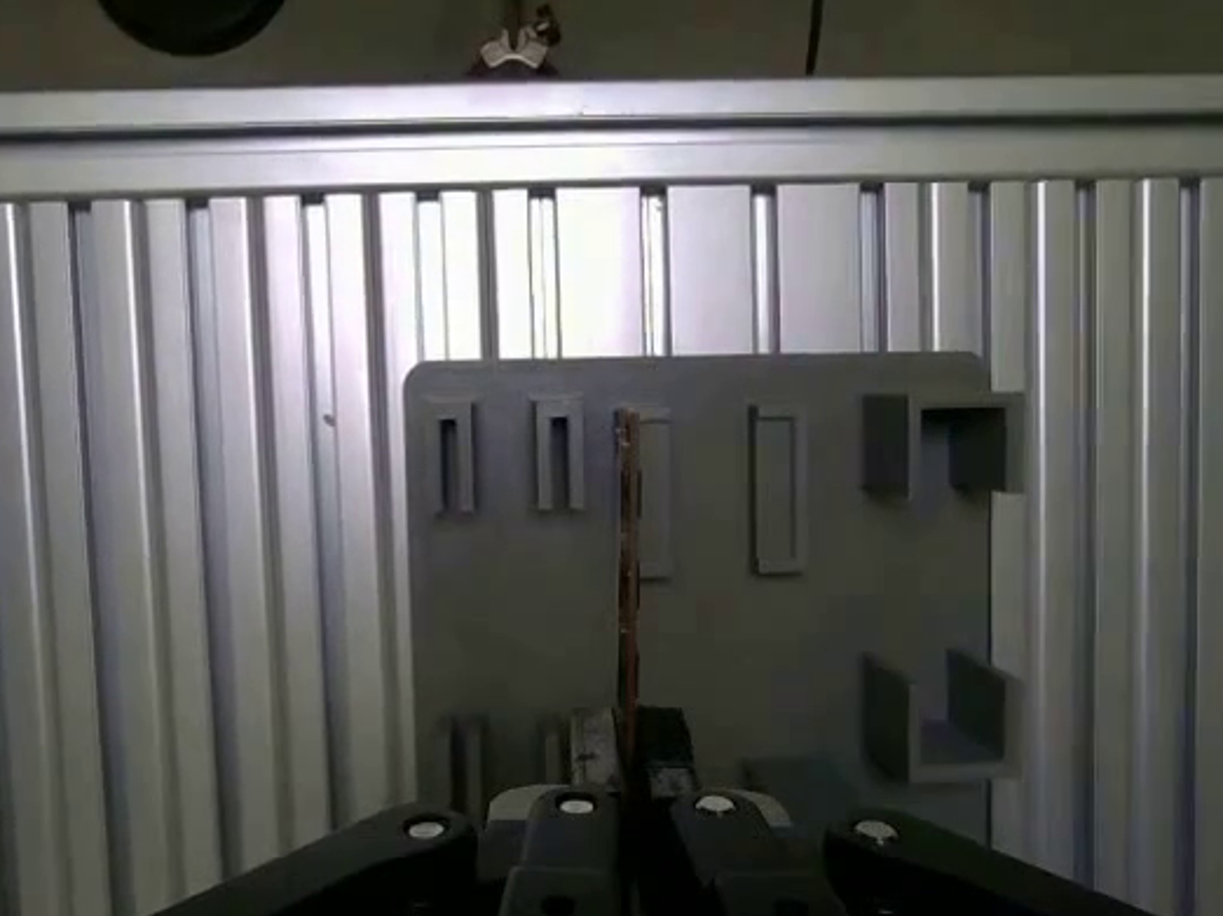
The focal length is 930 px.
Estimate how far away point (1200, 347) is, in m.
0.339
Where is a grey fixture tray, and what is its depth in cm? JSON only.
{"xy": [818, 486], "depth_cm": 32.5}
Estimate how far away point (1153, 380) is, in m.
0.337
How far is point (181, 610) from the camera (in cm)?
32.4
